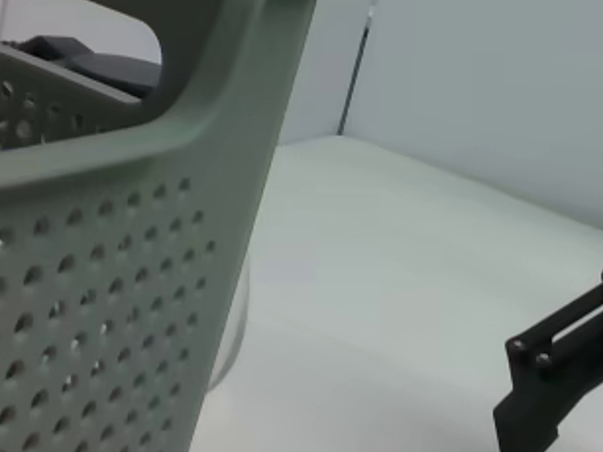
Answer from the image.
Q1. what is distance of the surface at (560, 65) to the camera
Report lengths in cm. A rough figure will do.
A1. 86 cm.

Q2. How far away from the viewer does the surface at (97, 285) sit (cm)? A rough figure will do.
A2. Looks like 26 cm.

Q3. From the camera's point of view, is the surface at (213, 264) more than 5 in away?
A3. Yes

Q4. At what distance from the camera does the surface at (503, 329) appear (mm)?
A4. Close to 621 mm.

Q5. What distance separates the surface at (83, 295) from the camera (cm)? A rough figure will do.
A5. I'd say 25 cm.

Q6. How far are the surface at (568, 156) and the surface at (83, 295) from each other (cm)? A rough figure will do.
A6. Just about 66 cm.

